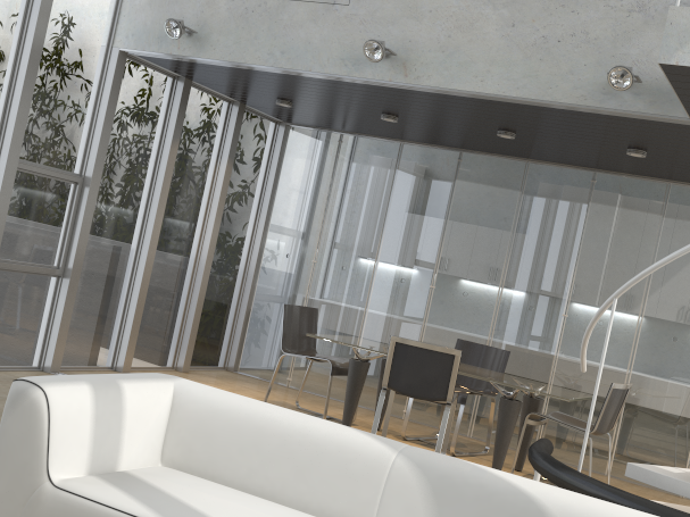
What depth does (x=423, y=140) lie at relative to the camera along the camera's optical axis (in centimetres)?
974

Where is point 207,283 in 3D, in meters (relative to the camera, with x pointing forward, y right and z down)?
(9.97, -1.35, 0.25)

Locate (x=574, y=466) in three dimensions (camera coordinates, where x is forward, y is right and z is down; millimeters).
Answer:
(9029, 2075, 1880)

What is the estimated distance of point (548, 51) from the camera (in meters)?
6.65

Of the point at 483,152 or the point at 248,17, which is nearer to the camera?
the point at 248,17

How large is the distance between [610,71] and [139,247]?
15.3 ft

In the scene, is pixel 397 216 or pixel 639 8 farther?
pixel 397 216

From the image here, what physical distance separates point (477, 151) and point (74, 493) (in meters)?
6.75

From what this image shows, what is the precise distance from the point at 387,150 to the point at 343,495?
6600 millimetres

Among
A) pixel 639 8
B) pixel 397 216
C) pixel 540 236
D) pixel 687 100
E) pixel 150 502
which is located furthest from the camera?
pixel 397 216

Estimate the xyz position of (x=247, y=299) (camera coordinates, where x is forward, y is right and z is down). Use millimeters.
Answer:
(10700, -1031, 433)

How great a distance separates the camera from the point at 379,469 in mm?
3890

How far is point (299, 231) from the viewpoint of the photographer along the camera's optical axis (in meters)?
10.5

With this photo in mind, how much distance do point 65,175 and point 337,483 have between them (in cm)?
495

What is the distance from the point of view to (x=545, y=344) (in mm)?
9237

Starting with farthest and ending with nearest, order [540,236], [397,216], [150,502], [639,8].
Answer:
[397,216] → [540,236] → [639,8] → [150,502]

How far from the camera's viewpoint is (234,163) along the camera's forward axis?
402 inches

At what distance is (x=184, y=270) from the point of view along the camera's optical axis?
32.2 ft

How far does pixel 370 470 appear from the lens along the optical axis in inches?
154

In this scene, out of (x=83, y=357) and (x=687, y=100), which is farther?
(x=83, y=357)

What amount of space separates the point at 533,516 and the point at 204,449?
1409 millimetres

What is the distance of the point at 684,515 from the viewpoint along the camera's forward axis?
384 centimetres

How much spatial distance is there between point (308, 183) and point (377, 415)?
12.0 feet
